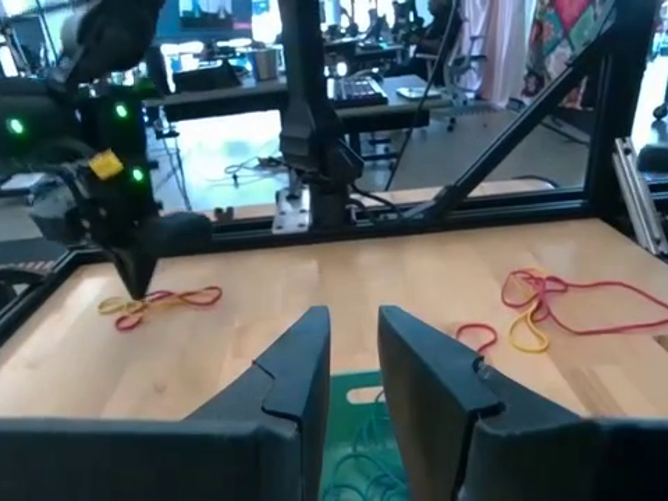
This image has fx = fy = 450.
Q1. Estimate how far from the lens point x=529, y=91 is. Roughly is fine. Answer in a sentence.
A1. Point x=529, y=91 has a depth from the camera of 4304 mm.

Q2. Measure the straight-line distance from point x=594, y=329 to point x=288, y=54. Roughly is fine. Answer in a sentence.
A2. A string stretched from point x=594, y=329 to point x=288, y=54 would measure 435 mm.

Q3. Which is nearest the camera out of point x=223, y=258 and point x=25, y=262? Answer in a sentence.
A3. Comparing how far point x=223, y=258 and point x=25, y=262 are from the camera, the nearer is point x=223, y=258.

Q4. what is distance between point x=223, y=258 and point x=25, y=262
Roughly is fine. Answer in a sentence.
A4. Measured point to point, point x=223, y=258 and point x=25, y=262 are 2644 mm apart.

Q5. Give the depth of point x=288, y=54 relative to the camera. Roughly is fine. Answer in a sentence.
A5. Point x=288, y=54 appears at a camera distance of 532 mm.

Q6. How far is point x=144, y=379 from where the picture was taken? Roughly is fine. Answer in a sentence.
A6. Point x=144, y=379 has a depth from the camera of 398 mm.

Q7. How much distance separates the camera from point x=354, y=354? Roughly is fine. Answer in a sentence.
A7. Along the camera's viewing axis, point x=354, y=354 is 406 mm out.

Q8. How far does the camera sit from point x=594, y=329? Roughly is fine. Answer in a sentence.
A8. The depth of point x=594, y=329 is 412 mm.

